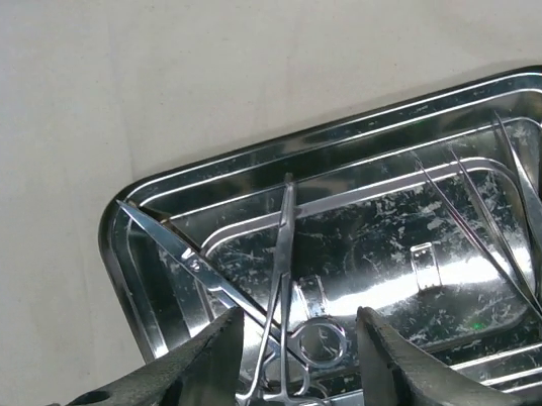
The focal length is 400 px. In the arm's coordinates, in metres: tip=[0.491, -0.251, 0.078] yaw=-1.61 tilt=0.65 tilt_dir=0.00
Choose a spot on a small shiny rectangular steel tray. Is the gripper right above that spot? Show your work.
Small shiny rectangular steel tray: at (378, 242)
Where the gripper would land: (308, 273)
Error right in the picture ≈ 0.035 m
Error up in the picture ≈ 0.016 m
Picture right, in the arm's axes = (cos(yaw), sin(yaw)) = (cos(-1.61), sin(-1.61)) = (-0.039, -0.999)
Picture up, in the arm's axes = (-sin(yaw), cos(yaw)) = (0.999, -0.039)
Move = error right * picture right + error up * picture up = 0.035 * (-0.039, -0.999) + 0.016 * (0.999, -0.039) = (0.015, -0.036) m
New position = tip + move = (0.491, -0.251) + (0.015, -0.036) = (0.506, -0.287) m
Length of the move = sqrt(0.015^2 + (-0.036)^2) = 0.039 m
Lined up (within 0.02 m)? 0.039 >= 0.02, so no
